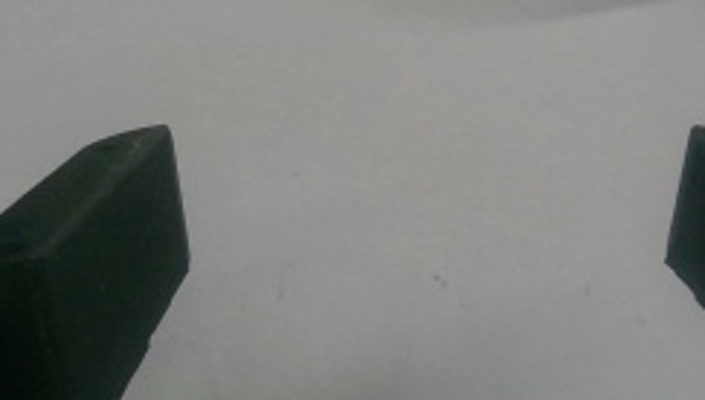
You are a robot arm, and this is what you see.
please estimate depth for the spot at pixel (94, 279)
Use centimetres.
7.6

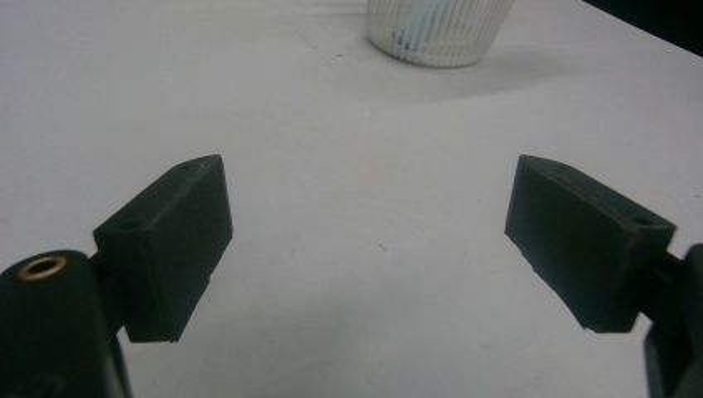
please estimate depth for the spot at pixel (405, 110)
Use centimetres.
26.5

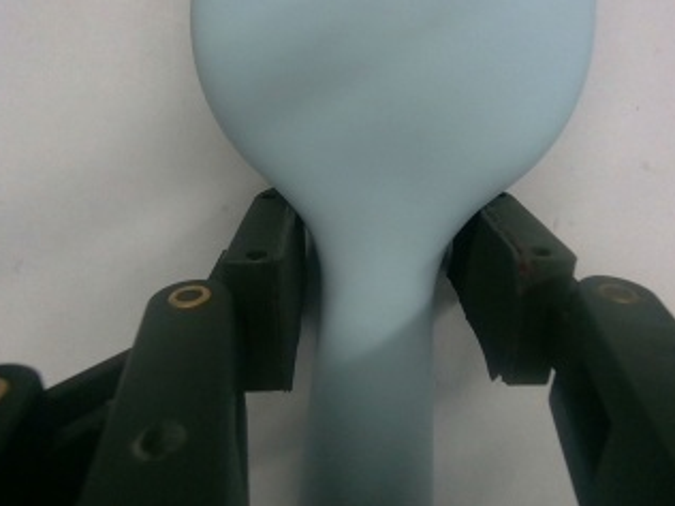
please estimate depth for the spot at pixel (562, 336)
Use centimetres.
6.9

